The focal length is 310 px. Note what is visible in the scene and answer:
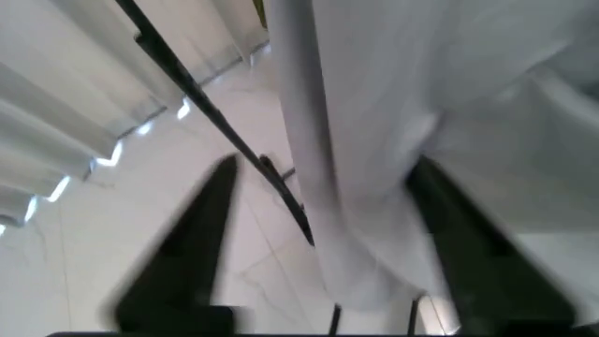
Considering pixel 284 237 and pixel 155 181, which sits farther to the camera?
pixel 155 181

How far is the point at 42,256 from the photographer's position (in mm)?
1302

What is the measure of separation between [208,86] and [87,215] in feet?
2.631

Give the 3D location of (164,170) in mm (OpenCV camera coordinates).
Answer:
(-588, 2, 1337)

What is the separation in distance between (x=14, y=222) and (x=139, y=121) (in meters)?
0.726

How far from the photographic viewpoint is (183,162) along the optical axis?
4.366ft

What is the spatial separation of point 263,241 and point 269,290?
0.165 metres

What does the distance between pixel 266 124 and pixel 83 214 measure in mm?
910

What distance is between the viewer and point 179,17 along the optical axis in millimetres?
1245

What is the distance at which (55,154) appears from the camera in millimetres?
1307

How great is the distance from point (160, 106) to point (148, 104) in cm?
5.5

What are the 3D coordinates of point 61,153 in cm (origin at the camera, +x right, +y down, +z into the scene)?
(-104.1, -7.7, 132.3)

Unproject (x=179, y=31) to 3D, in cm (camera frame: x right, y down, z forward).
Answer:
(-50.5, -59.2, 128.5)

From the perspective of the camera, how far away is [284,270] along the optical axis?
1013mm

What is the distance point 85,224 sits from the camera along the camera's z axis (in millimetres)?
1318

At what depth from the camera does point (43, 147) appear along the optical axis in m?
1.262

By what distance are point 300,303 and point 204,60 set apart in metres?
1.146

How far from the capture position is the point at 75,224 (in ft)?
4.372

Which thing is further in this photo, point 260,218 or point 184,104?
point 184,104

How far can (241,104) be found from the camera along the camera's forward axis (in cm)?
138.8
